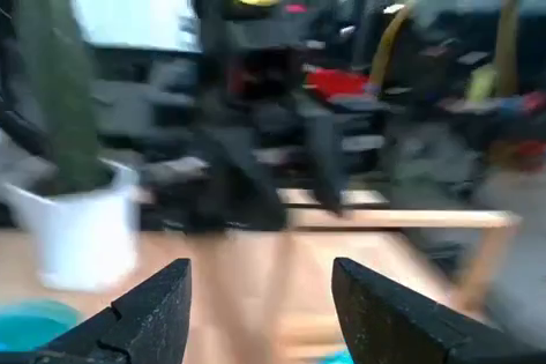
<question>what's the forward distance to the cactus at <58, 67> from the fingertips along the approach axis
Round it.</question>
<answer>32 centimetres</answer>
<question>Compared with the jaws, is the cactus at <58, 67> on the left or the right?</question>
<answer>left</answer>
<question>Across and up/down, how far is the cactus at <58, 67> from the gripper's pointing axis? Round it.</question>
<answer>left 19 centimetres; up 6 centimetres</answer>
